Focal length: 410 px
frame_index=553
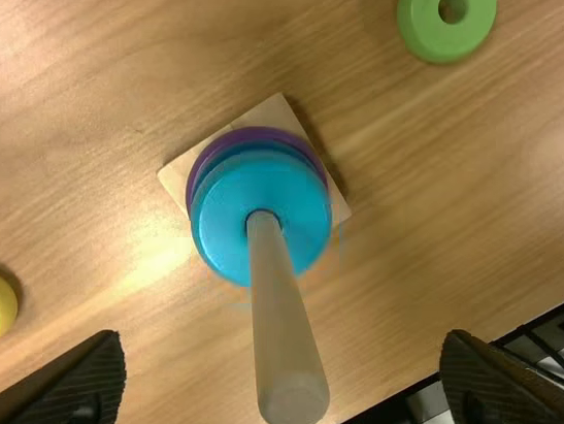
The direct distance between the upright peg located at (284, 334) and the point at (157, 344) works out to 20.3 centimeters.
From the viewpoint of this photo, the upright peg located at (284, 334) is 9.9 centimeters away.
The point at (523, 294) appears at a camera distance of 29.2 centimeters.
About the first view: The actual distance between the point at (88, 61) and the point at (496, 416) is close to 24.5 centimeters.
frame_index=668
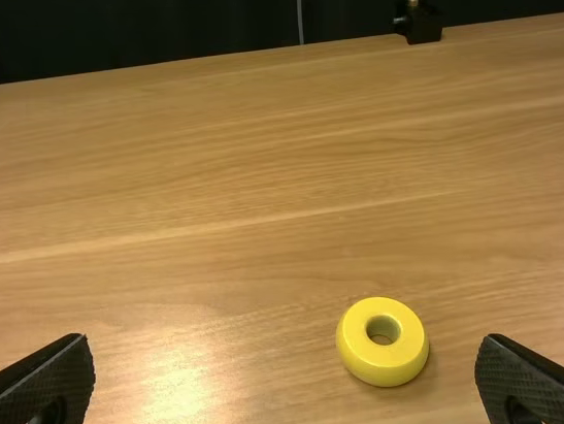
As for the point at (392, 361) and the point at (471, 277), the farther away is the point at (471, 277).
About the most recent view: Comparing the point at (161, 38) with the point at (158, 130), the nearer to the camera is the point at (158, 130).
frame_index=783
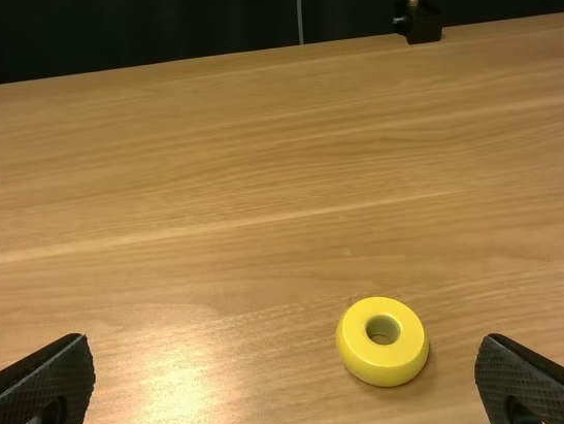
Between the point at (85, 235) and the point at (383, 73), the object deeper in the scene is the point at (383, 73).
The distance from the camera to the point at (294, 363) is 22.2 centimeters.
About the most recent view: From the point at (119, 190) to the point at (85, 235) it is 5.5 centimeters.
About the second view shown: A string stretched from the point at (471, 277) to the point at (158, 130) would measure 32.9 centimeters.
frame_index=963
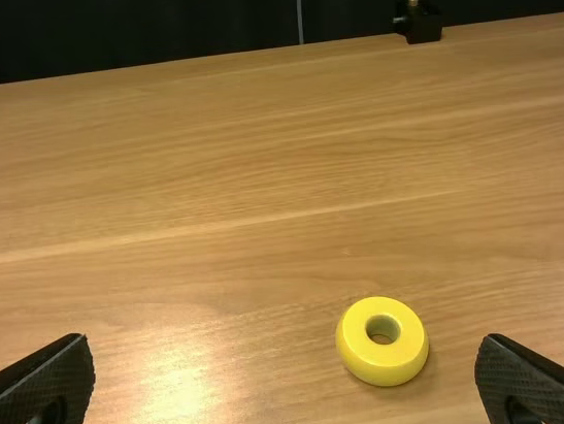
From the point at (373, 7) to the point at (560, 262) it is 45.9 centimeters.
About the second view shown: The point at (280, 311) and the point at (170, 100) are 32.7 centimeters apart.
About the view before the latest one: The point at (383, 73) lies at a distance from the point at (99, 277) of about 39.1 centimeters.
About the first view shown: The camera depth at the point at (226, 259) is 18.1 centimeters.
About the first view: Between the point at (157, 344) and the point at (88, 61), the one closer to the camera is the point at (88, 61).
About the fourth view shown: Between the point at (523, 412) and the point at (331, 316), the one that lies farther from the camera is the point at (331, 316).
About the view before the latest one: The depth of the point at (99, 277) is 27.8 centimeters.
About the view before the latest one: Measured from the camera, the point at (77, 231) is 31.6 centimeters away.
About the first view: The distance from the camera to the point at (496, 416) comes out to 7.3 centimeters.
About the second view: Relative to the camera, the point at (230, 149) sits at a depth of 38.8 centimeters.
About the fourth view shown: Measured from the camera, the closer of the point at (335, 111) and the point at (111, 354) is the point at (111, 354).
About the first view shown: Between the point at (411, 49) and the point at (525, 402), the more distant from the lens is the point at (411, 49).
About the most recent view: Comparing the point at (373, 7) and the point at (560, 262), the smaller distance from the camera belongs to the point at (560, 262).
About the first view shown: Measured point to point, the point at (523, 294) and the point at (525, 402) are 26.7 centimeters apart.
